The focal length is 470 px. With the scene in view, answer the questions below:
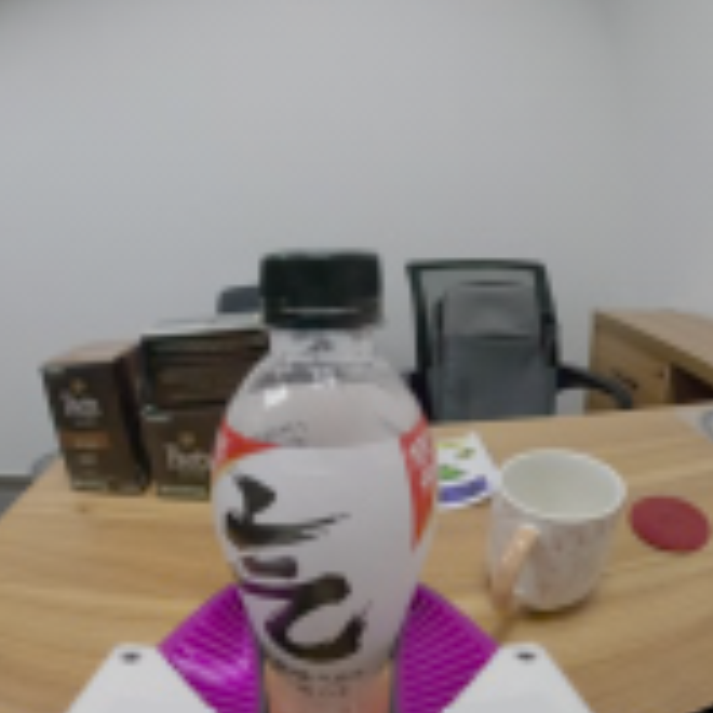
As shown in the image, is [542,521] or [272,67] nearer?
[542,521]

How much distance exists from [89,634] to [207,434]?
8.33 inches

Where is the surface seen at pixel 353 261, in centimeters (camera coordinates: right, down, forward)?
(0.0, -1.9, 9.4)

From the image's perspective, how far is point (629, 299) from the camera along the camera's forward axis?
5.568 feet

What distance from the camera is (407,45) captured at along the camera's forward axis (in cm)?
141.8

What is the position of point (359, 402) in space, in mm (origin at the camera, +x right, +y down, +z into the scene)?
(1, 9, 92)

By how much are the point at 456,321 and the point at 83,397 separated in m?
0.93

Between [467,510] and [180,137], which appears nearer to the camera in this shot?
[467,510]

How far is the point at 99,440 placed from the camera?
1.378ft

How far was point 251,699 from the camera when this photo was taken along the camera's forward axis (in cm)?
7.4

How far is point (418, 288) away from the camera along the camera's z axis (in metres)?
1.29

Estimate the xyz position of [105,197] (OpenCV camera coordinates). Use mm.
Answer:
(-899, -603, 1479)

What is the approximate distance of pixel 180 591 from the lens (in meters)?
0.30

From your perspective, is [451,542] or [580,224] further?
[580,224]

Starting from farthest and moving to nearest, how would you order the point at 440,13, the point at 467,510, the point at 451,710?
1. the point at 440,13
2. the point at 467,510
3. the point at 451,710

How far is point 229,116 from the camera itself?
4.750ft

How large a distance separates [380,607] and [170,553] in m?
0.32

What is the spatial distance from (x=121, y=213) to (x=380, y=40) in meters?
1.12

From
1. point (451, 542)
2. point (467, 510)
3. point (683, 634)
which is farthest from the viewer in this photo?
point (467, 510)

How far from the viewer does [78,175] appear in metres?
1.45

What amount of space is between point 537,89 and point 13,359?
2341 mm

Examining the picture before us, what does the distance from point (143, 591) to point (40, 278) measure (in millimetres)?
1701

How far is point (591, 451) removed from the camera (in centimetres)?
49.4
